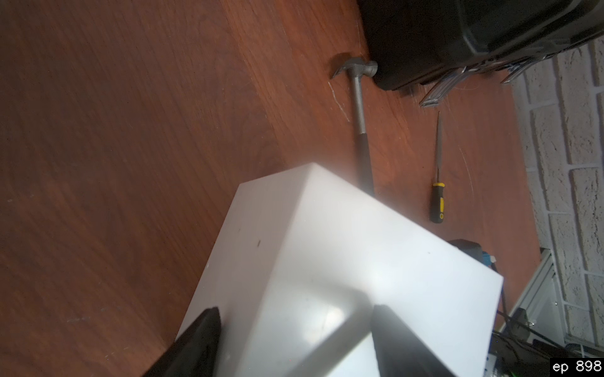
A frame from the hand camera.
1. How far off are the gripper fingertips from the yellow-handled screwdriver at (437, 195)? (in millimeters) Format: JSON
{"result_mm": 328}
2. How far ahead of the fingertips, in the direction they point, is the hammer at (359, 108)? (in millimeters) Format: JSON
{"result_mm": 221}
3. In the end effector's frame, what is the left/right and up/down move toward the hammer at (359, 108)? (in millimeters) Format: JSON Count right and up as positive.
{"right_mm": 78, "up_mm": 56}
